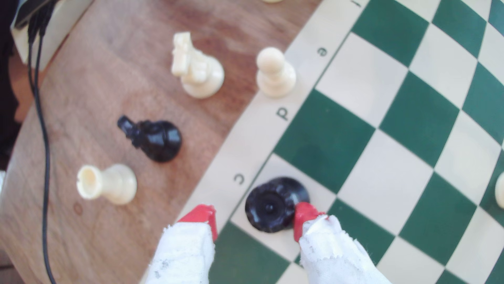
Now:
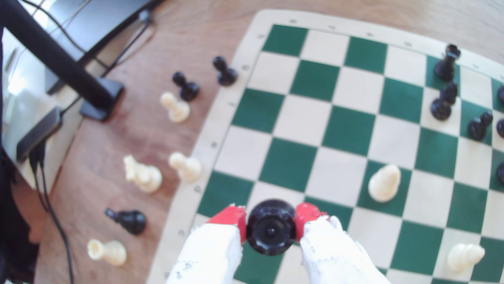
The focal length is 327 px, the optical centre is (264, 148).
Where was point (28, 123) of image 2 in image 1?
out of view
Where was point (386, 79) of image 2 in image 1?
out of view
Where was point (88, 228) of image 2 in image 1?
[83, 134]
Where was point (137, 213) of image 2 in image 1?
[170, 128]
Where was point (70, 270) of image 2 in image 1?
[46, 193]
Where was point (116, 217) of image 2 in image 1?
[136, 134]
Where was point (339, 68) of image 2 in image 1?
[486, 23]
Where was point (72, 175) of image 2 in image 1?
[79, 49]
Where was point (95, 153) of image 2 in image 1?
[121, 22]
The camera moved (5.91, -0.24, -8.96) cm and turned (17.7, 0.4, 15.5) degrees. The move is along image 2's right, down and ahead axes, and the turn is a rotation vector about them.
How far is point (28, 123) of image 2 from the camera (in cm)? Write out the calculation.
Same point in image 1: out of view, so can't triangulate
Depth ≈ 32.2 cm
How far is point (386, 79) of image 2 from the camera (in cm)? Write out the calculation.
Same point in image 1: out of view, so can't triangulate
Depth ≈ 24.1 cm
